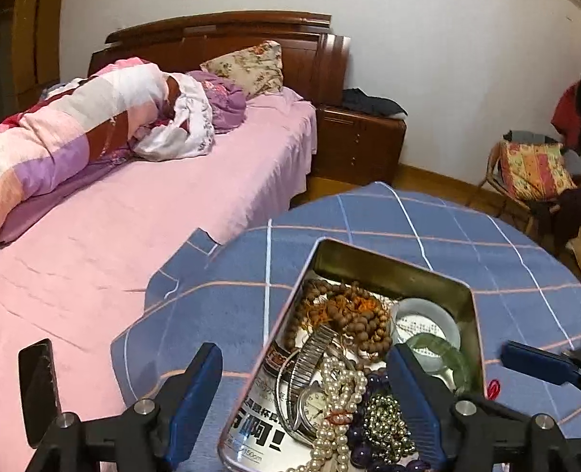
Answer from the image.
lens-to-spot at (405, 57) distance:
164.2 cm
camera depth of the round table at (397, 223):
36.6 cm
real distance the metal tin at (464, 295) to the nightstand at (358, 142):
158.8 cm
